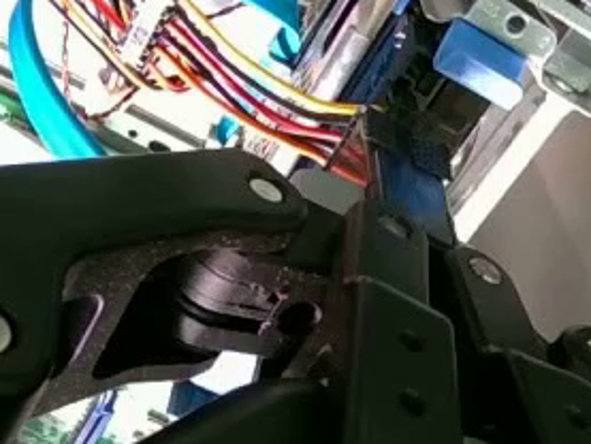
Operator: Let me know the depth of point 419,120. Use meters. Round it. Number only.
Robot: 0.16
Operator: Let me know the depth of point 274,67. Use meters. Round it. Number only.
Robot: 0.23
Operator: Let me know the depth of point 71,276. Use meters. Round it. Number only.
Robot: 0.09
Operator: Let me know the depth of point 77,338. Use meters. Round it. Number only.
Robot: 0.10
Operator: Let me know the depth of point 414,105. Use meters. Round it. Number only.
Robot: 0.16
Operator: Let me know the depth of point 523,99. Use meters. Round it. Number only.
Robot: 0.17
